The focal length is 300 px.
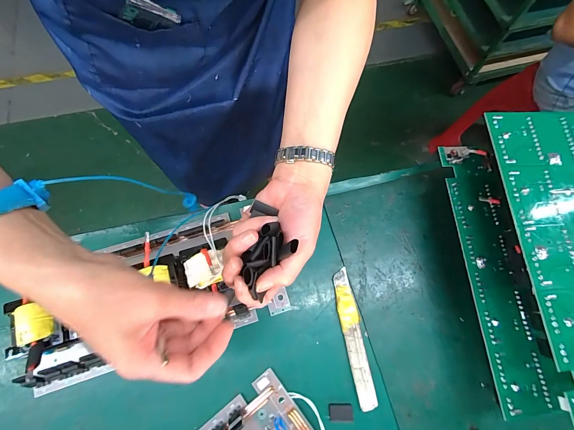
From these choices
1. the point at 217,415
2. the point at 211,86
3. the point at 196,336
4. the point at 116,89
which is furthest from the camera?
the point at 211,86

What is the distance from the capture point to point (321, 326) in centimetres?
35.2

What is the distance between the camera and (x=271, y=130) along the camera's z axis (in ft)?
2.275

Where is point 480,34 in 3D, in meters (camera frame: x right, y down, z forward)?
(0.808, -0.751, 1.234)

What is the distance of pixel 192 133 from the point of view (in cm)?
55.0

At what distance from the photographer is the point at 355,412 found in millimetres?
327

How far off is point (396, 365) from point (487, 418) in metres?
0.108

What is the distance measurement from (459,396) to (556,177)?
0.255 meters

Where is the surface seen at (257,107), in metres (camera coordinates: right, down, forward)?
(-0.060, -0.218, 0.599)

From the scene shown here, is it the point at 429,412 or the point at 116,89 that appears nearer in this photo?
the point at 429,412

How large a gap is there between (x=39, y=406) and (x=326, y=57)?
47.1cm

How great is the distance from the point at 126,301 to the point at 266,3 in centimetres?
43.7

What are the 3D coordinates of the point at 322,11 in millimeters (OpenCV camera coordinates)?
(34, -195, 283)

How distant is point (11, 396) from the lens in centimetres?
31.9

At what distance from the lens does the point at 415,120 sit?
1429 mm

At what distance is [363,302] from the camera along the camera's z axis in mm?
360

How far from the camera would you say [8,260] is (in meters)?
0.183

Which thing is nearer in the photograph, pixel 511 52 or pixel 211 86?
pixel 211 86

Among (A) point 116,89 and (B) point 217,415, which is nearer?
(B) point 217,415

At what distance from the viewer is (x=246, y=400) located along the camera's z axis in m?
0.321

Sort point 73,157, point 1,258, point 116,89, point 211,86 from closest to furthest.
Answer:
point 1,258
point 116,89
point 211,86
point 73,157

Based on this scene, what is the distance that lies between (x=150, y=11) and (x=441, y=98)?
1398mm

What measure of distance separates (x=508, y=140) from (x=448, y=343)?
0.772 ft
